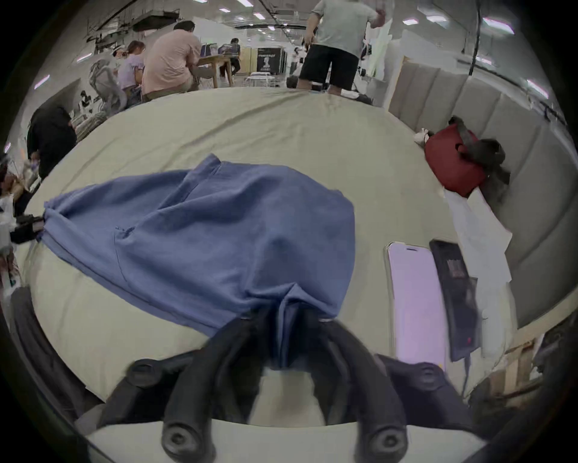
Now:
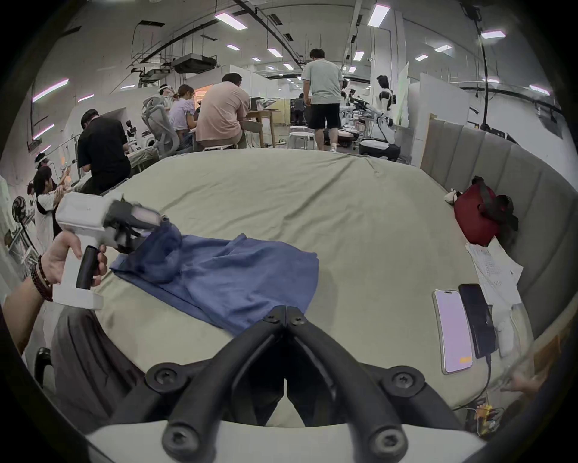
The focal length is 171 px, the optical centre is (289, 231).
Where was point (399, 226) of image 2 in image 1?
[340, 151]
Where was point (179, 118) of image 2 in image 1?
[127, 75]
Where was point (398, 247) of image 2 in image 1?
[332, 174]
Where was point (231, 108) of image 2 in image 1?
[179, 55]
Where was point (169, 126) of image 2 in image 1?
[116, 85]
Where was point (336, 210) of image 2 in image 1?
[252, 133]
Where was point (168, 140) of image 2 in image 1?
[115, 99]
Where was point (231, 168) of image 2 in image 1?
[160, 111]
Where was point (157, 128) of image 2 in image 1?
[105, 90]
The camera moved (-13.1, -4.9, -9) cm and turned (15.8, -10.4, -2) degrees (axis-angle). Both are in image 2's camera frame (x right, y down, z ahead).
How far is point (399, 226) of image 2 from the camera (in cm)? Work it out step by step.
In image 1: (340, 151)
Lens distortion: too large to triangulate
Depth by eye ≈ 37.9 cm
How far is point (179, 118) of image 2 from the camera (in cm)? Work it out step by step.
In image 1: (127, 75)
Lens distortion: too large to triangulate
Depth by eye ≈ 135.3 cm
